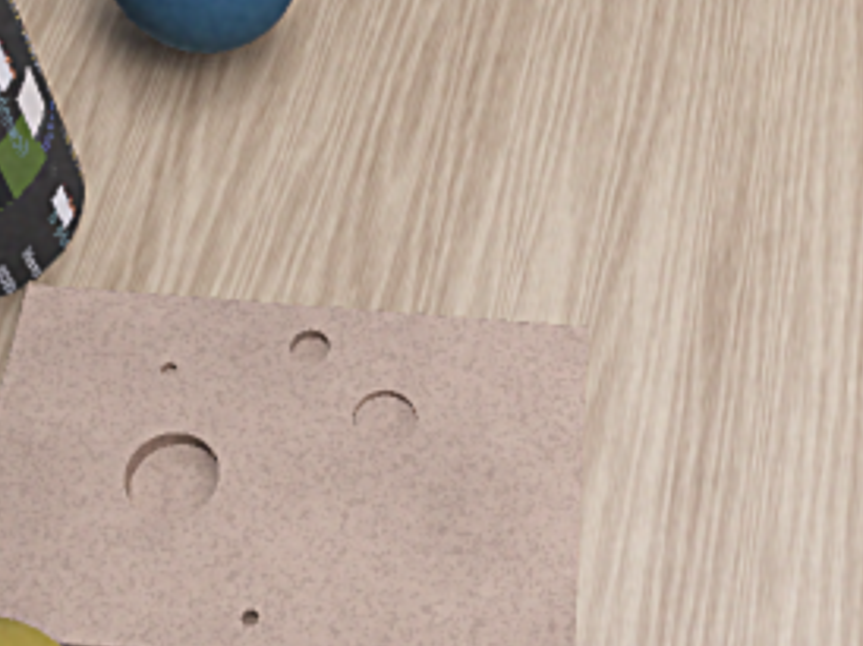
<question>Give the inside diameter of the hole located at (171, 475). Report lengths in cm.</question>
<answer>about 2.5 centimeters</answer>
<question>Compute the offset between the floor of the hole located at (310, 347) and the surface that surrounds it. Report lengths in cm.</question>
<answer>about 0.5 centimeters</answer>
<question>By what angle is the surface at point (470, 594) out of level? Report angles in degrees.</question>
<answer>about 0°</answer>
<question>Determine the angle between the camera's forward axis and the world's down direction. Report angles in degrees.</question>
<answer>about 30°</answer>
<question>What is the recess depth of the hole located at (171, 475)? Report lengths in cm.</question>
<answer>about 0.7 centimeters</answer>
